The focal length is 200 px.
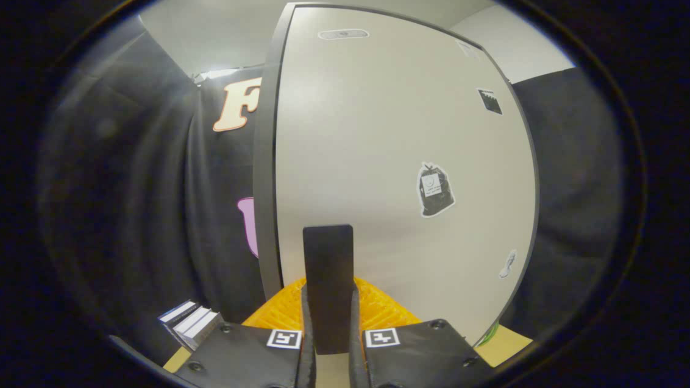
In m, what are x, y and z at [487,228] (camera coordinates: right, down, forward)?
(0.155, 0.041, 0.172)

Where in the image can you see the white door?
(388,152)

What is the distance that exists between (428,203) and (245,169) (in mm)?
662

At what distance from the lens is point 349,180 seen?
159 mm

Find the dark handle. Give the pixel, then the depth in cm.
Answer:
[328, 273], 11.7 cm

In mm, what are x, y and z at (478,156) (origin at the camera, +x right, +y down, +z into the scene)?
(144, -47, 177)

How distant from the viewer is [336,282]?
11.6 cm

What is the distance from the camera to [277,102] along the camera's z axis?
0.155 m

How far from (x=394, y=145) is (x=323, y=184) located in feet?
0.235

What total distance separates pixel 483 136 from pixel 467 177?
0.219ft

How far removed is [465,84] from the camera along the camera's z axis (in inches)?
7.21

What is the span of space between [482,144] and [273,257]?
0.247m

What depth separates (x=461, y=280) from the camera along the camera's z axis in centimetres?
16.4

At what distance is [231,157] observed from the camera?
65.7 cm

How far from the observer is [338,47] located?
6.62 inches

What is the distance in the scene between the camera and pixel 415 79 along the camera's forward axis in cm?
17.4
